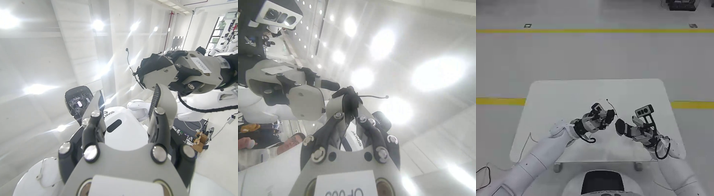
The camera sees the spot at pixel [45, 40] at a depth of 3.80 meters.
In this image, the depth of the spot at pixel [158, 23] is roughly 5.55 meters.
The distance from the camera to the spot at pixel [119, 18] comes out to 4.34 meters.
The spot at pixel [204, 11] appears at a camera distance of 4.17 meters.
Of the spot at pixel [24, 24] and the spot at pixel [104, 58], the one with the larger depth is the spot at pixel [104, 58].
